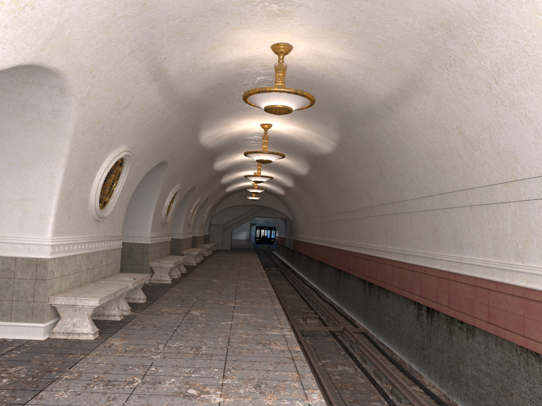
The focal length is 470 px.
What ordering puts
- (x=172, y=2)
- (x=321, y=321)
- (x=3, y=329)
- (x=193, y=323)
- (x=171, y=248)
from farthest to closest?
(x=171, y=248) > (x=321, y=321) > (x=193, y=323) > (x=3, y=329) > (x=172, y=2)

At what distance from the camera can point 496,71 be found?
4.72 m

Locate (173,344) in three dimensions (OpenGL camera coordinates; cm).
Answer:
(-119, -173, -573)

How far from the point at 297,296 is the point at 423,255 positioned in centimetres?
1118

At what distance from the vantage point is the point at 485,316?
244 inches

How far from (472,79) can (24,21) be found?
4.36 m

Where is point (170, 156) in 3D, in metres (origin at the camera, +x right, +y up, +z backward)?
(-2.22, 1.02, -10.35)

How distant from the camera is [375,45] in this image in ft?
19.0

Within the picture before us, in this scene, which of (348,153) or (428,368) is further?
(348,153)

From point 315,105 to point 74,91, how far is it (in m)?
5.05

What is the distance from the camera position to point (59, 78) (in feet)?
15.2

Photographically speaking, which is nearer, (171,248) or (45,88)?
(45,88)

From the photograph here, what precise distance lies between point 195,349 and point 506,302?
3812mm

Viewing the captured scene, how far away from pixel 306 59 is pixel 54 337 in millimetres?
5050

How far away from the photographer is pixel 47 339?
5.66m

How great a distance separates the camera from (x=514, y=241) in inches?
220

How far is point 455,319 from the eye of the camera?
23.8ft

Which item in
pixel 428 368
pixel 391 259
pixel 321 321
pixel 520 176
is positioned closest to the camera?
pixel 520 176

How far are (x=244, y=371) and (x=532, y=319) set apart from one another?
3.22 m

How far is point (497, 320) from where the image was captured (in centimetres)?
591

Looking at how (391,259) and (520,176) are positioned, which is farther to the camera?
(391,259)

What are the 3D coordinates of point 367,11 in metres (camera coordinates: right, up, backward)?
(1.05, 2.09, -5.14)

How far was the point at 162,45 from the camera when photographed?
5.50m
